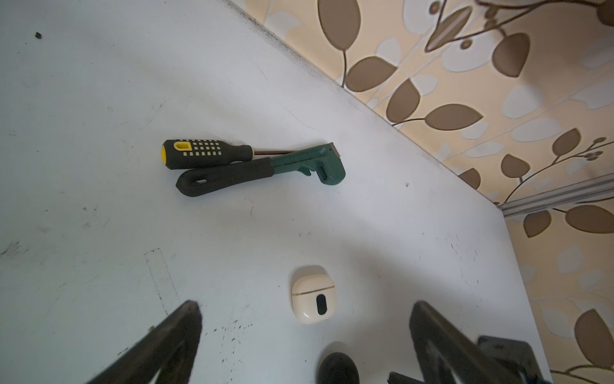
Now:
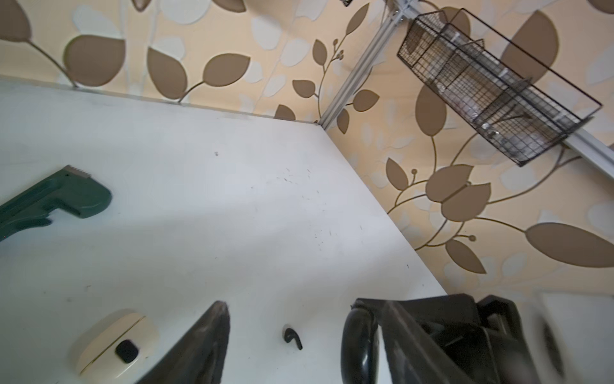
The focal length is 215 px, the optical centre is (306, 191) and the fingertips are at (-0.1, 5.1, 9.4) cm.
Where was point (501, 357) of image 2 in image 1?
out of view
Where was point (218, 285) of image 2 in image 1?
[374, 300]
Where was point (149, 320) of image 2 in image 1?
[335, 291]
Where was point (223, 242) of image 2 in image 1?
[388, 266]
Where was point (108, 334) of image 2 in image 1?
[315, 282]
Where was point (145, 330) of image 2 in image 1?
[332, 296]
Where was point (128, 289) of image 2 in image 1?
[326, 254]
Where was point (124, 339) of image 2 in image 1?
[322, 293]
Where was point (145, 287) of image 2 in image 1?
[335, 260]
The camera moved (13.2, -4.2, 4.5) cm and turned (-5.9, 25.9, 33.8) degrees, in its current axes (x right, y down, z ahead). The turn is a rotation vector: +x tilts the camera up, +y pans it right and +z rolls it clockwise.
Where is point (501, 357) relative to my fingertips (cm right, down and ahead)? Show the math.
Same point in image 1: out of view, so can't triangulate
Depth ≈ 12.4 cm
Right of the camera ≈ 11.3 cm
Down from the camera ≈ 9.0 cm
Offset = (right, down, depth) - fingertips = (11.3, 9.0, 12.4) - (-0.1, 5.1, 9.4) = (11.4, 3.9, 3.0) cm
Between the fingers? no
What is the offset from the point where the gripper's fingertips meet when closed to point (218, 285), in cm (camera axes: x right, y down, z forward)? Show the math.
Same point in image 1: (374, 300)
Lens distortion: small
With the camera's turn undone = (374, 300) rotated by (5.9, -25.9, -33.8) degrees = (316, 244)
Shift in x = 316 - 218 = 98 px
Pixels from centre = 316 - 306 = 10 px
Depth = (focal length × move right - pixels from centre × move ahead) / shift = (215 × 13.2 - 10 × 4.5) / 98 = (2838 - 45) / 98 = 2793 / 98 = 28.5 cm
Right of the camera ≈ -11.7 cm
Down from the camera ≈ 11.7 cm
Offset = (right, down, depth) - fingertips = (-11.7, 11.7, 28.5) - (-0.1, 5.1, 9.4) = (-11.6, 6.6, 19.1) cm
Between the fingers? no
